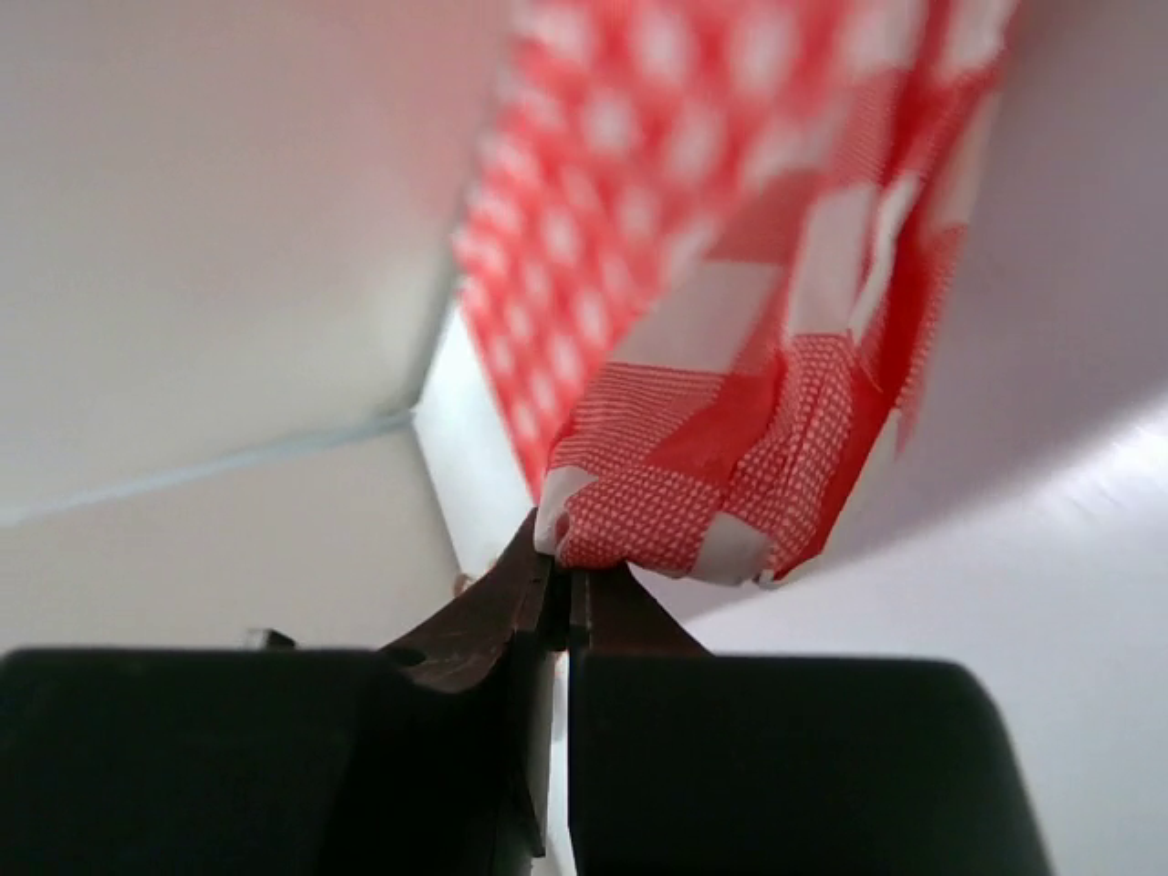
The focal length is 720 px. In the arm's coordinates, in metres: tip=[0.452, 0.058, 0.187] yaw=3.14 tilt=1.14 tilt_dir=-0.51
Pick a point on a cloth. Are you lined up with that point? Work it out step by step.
Cloth: pixel (643, 132)
Where the gripper would land if lowered vertically: (1051, 397)
Gap right in the image ≈ -0.229 m
Gap up in the image ≈ 0.072 m
Image right, in the arm's axes = (cos(yaw), sin(yaw)) = (cos(3.14), sin(3.14)) = (-1.000, 0.002)
Image up, in the arm's axes = (-sin(yaw), cos(yaw)) = (-0.002, -1.000)
Move = gap right × image right + gap up × image up = -0.229 × (-1.000, 0.002) + 0.072 × (-0.002, -1.000) = (0.229, -0.072) m
New position = tip + move = (0.452, 0.058) + (0.229, -0.072) = (0.681, -0.014) m
Length of the move = √(0.229² + (-0.072)²) = 0.240 m
Lined up (within 0.02 m)? 0.240 ≥ 0.02, so no
